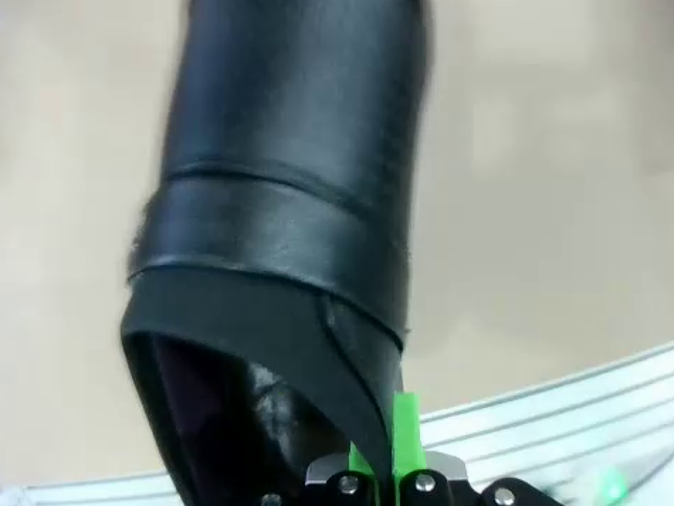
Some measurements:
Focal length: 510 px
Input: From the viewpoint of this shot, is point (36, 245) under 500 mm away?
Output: Yes.
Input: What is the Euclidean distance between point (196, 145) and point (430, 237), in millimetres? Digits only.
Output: 230
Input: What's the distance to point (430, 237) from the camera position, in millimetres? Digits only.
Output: 322
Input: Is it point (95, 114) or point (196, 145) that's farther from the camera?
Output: point (95, 114)
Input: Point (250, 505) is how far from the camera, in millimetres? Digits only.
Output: 96
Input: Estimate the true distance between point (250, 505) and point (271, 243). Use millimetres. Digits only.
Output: 54
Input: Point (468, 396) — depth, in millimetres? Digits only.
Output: 339
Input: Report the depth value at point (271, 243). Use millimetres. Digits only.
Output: 101
